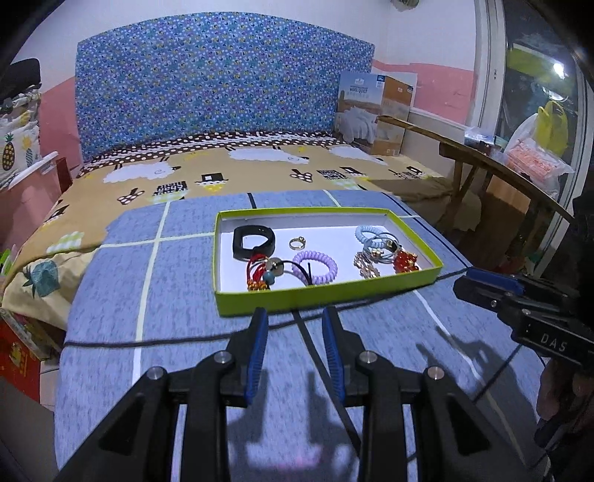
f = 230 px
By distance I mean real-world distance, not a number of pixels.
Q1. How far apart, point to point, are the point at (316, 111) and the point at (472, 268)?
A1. Approx. 151.7 centimeters.

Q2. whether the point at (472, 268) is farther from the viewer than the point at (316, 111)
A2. Nope.

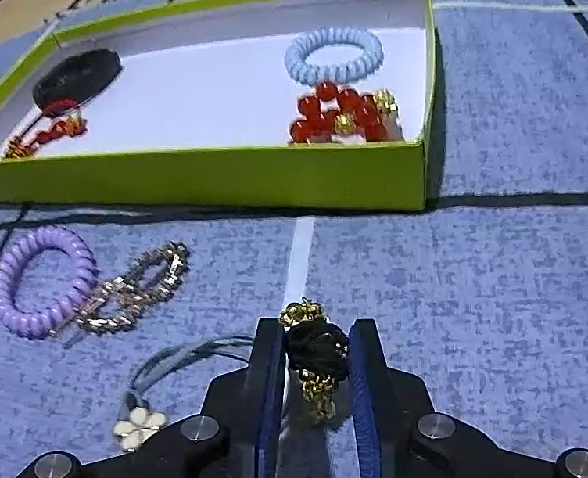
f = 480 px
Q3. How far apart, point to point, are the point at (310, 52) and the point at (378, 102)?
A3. Approx. 8.5 centimeters.

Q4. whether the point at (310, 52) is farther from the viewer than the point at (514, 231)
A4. Yep.

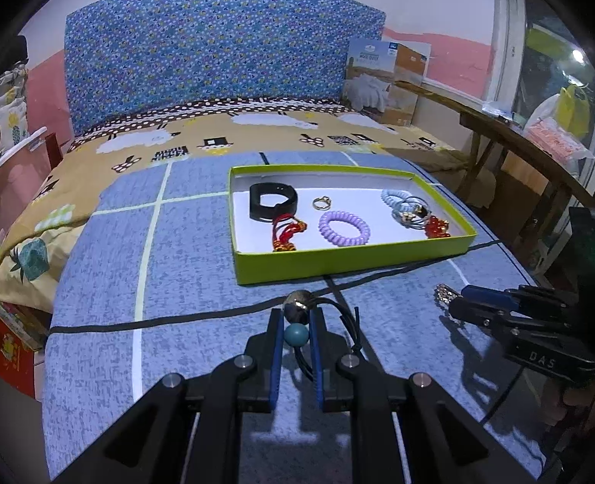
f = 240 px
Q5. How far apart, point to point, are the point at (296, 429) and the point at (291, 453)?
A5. Approx. 1.6 centimeters.

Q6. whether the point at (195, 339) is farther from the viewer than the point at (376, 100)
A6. Nope.

